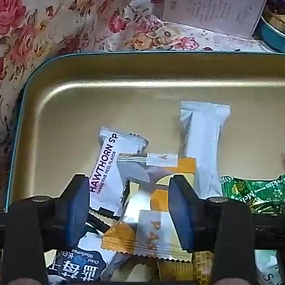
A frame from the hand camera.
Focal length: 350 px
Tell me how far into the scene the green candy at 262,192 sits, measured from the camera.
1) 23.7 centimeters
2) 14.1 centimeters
1
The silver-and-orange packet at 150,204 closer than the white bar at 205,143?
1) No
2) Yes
2
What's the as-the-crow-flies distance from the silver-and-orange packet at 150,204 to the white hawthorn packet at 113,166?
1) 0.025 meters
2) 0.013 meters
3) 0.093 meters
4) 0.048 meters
4
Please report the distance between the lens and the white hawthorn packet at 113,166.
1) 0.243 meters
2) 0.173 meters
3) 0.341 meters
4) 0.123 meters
1
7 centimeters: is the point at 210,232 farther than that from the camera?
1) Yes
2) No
1
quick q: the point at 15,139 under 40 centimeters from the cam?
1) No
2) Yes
2
